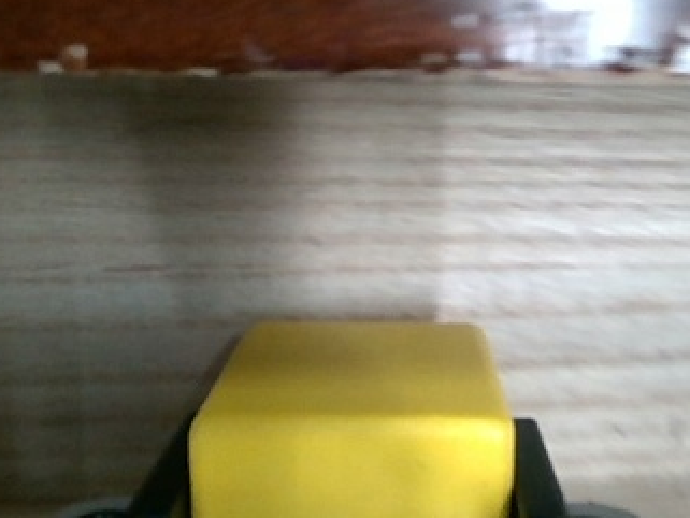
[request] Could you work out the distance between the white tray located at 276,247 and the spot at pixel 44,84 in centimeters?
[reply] can't see any white tray
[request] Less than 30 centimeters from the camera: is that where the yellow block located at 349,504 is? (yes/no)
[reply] yes
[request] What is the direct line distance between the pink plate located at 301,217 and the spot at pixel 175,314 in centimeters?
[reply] not in frame
